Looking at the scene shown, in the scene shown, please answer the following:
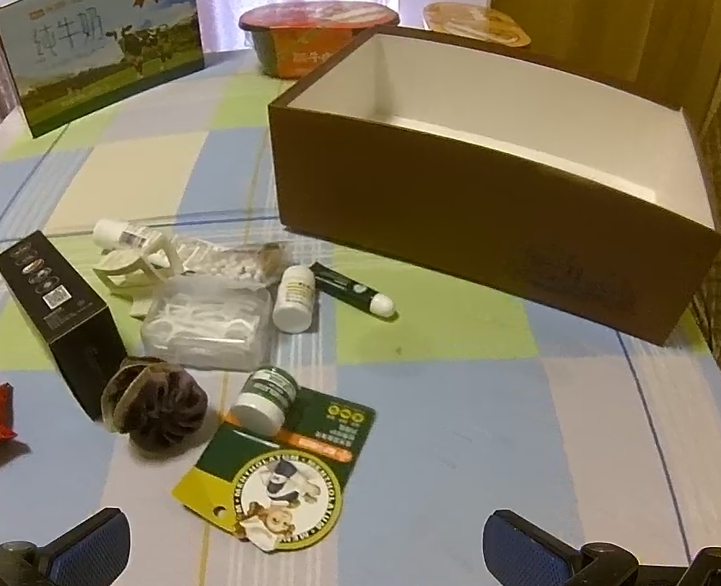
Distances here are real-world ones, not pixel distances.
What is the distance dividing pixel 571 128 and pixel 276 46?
37.2 centimetres

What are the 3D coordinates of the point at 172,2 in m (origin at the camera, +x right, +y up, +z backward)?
(-0.239, 0.408, -0.631)

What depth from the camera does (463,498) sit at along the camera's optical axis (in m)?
0.289

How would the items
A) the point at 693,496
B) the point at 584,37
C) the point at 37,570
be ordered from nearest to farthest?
1. the point at 37,570
2. the point at 693,496
3. the point at 584,37

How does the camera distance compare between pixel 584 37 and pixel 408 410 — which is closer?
pixel 408 410

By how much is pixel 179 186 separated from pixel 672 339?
0.471 metres

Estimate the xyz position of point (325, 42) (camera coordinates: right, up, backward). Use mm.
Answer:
(-37, 321, -636)

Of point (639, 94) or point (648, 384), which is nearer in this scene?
point (648, 384)

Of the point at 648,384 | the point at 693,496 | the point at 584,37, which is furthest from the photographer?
the point at 584,37

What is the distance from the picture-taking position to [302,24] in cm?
61.9

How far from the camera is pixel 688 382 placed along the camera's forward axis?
0.353 metres

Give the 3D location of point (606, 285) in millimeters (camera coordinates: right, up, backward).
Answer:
(179, 11, -366)

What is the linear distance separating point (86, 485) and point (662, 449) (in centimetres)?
37.5

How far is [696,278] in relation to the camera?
32.6 cm

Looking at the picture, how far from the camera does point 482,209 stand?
371 millimetres

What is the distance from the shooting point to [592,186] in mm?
323

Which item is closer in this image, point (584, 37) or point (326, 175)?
point (326, 175)

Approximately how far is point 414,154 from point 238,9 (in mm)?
1381

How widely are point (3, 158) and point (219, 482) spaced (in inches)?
22.32

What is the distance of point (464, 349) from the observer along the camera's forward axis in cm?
37.1

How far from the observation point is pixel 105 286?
41.4 cm

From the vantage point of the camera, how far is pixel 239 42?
1516 mm
